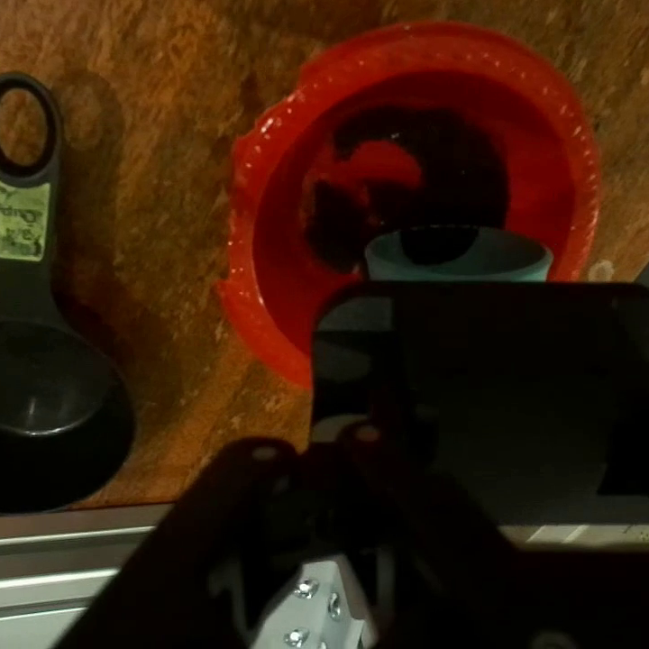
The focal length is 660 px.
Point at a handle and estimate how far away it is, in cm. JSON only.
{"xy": [18, 187], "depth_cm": 20.2}
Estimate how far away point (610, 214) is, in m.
0.318
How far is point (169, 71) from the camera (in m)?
0.230
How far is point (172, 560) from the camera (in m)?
0.090
